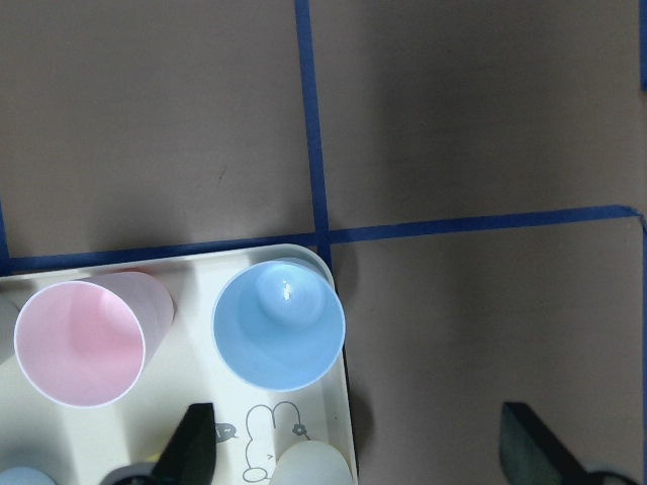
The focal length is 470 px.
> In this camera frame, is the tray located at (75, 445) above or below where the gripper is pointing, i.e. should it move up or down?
That's a move down.
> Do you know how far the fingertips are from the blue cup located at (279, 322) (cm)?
Looks like 17.5 centimetres.
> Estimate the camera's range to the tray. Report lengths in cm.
34.9 centimetres.
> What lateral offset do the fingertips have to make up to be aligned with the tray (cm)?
About 20.1 centimetres left, I think.
